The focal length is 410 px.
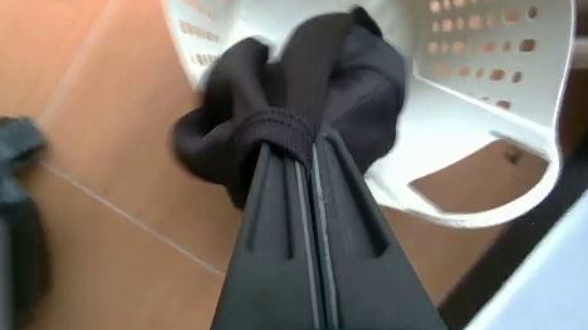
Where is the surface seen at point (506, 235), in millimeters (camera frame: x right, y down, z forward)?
(394, 130, 771)

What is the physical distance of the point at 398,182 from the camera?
0.421m

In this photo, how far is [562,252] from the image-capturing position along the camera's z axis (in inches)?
26.72

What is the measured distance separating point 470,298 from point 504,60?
19.14 inches

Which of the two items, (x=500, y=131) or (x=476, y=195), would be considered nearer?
(x=500, y=131)

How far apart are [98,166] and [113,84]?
5.75 inches

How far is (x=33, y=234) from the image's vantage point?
19.58 inches

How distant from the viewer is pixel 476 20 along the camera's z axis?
537 millimetres

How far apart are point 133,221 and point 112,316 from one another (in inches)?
7.78

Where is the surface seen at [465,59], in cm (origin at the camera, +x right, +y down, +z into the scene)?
(22.9, -14.1, 54.6)

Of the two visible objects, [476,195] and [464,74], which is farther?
[476,195]

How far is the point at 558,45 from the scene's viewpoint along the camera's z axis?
0.409 m

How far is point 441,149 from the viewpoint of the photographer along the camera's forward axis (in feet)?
1.504

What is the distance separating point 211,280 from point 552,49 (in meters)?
0.631

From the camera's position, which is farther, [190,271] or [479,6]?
[190,271]

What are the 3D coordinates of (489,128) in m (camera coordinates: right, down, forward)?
(0.210, -0.040, 0.444)

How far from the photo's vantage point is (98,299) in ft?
2.437

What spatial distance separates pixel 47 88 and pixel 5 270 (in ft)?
1.083

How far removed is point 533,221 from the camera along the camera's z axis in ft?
2.420

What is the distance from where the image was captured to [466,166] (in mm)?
734

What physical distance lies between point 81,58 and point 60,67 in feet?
0.125
